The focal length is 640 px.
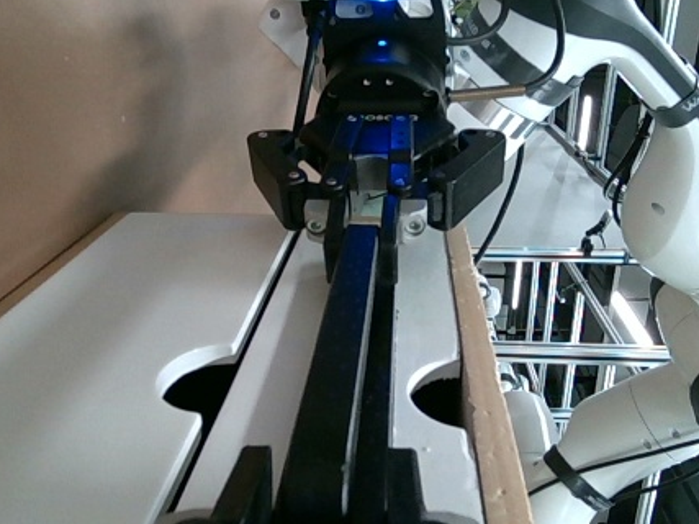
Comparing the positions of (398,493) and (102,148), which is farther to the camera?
(102,148)

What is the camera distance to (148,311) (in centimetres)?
26.7

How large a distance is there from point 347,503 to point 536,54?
382mm

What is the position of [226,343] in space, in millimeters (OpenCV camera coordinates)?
(-46, 31, 243)

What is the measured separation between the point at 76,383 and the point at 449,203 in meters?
0.169

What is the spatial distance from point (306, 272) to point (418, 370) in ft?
0.291

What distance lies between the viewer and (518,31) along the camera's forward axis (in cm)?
43.1

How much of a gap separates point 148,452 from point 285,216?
0.136 meters

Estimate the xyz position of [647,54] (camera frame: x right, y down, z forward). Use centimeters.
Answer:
(21.4, -14.9, 44.3)

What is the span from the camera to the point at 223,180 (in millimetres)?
615

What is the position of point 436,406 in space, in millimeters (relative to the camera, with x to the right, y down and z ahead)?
(31, 52, 230)

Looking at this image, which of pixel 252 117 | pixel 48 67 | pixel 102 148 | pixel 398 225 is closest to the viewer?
pixel 398 225

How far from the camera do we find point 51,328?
10.09 inches

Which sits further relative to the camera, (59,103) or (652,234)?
(652,234)

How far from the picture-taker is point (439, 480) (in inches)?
7.01

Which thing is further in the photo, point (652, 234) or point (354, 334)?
point (652, 234)

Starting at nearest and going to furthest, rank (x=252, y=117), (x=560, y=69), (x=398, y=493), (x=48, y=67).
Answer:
(x=398, y=493) → (x=48, y=67) → (x=560, y=69) → (x=252, y=117)

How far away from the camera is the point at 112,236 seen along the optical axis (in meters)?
0.343

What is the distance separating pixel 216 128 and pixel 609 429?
1.774ft

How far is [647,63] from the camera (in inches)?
17.57

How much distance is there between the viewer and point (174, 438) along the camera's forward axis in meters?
0.197

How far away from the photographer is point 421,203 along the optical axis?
0.281m

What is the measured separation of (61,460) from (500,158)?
0.753 ft
